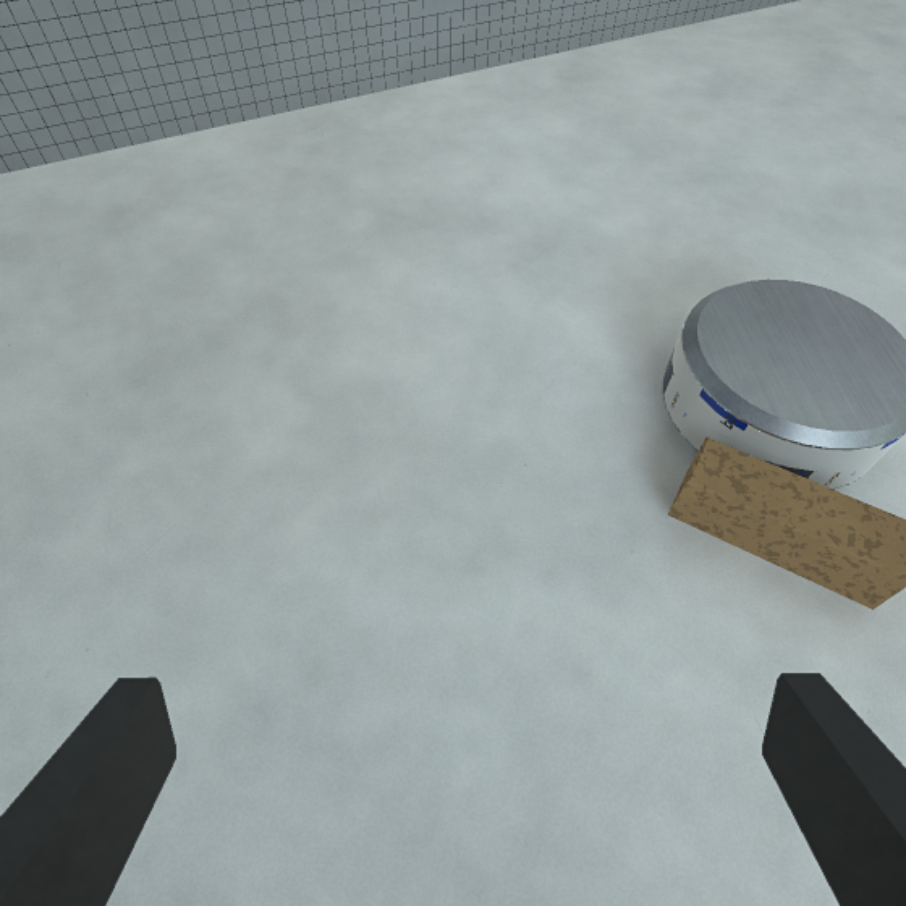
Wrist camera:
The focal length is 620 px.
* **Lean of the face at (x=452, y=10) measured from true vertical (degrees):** 0°
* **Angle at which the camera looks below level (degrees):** 54°
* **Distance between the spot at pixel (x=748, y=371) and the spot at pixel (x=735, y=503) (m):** 0.05 m
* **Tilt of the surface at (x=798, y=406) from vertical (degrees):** 90°
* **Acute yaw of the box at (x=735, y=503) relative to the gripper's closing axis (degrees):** 31°
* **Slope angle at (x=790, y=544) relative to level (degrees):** 90°
